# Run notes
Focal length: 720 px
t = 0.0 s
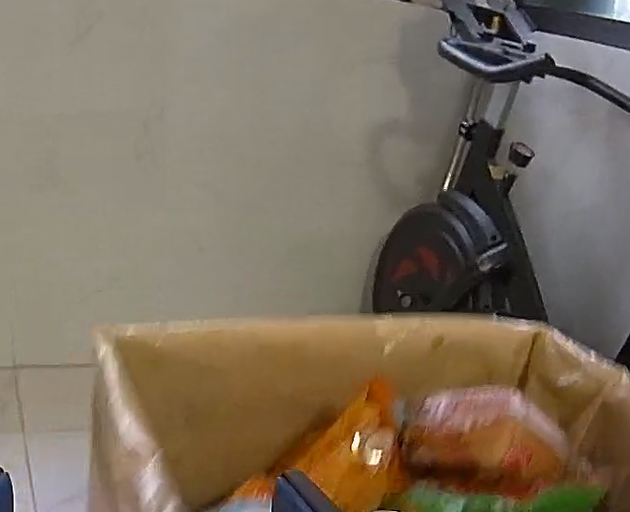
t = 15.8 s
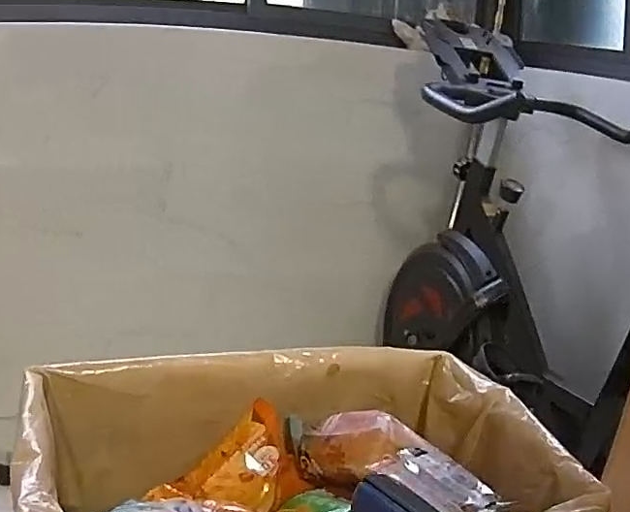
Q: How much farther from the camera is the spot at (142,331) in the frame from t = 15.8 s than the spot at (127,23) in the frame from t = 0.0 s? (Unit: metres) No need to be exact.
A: 0.3 metres
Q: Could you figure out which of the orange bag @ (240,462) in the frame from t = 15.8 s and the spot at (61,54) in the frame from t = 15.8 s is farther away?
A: the spot at (61,54) in the frame from t = 15.8 s
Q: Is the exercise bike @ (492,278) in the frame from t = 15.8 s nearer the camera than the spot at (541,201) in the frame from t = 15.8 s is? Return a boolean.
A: true
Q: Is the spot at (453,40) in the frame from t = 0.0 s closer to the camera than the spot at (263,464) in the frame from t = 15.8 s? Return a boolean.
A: false
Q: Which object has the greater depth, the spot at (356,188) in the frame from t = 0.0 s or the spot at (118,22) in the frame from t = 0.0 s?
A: the spot at (356,188) in the frame from t = 0.0 s
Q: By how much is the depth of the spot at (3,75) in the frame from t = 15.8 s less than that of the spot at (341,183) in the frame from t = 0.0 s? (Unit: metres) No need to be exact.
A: 0.4 metres
